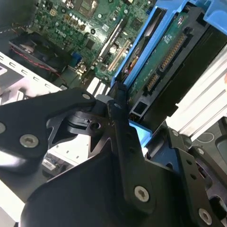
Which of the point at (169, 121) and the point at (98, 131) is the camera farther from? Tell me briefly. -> It's the point at (169, 121).
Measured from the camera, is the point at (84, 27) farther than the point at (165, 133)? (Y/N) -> Y
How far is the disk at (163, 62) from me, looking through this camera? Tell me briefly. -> It's roughly 112mm from the lens.
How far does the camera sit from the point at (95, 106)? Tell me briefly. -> The depth is 116mm.
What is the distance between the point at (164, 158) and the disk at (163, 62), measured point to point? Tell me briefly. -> The distance is about 58mm.
